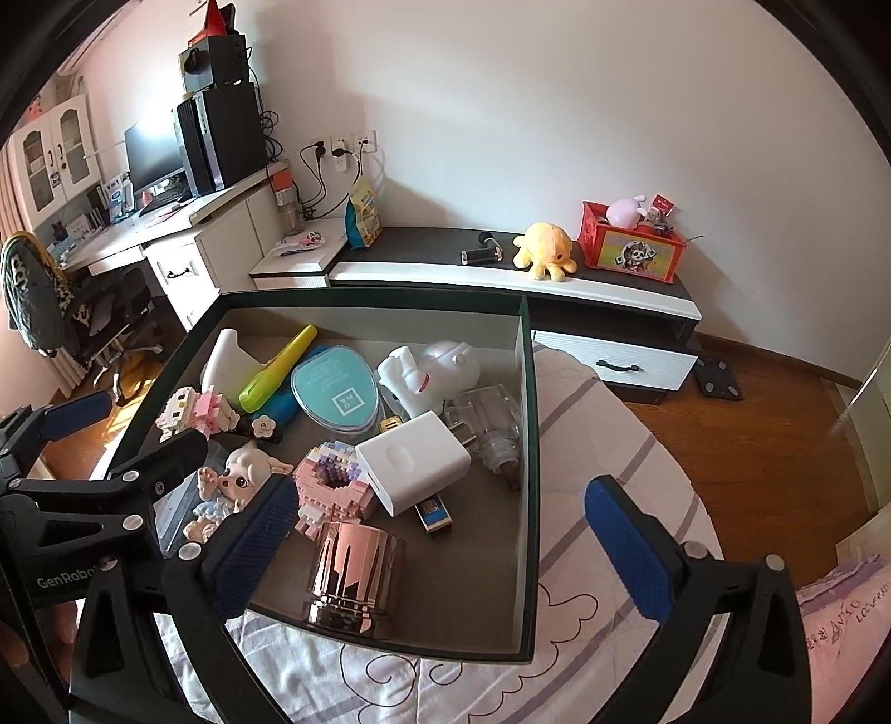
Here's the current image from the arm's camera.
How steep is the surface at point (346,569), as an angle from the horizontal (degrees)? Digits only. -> 10
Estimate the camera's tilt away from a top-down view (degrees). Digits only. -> 45
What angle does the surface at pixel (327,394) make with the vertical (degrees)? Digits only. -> 83
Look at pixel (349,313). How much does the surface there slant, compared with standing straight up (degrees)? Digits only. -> 9
